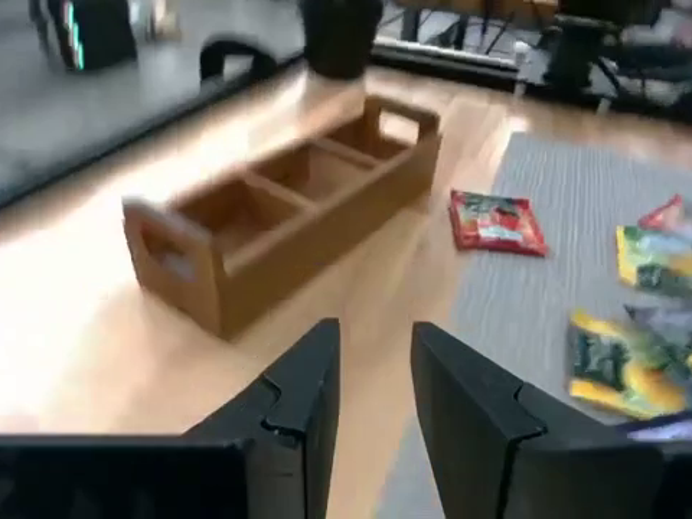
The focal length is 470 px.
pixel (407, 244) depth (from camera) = 12.5 inches
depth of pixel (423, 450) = 7.8 inches
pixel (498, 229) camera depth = 13.2 inches
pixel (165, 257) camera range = 9.7 inches
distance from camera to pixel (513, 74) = 24.4 inches
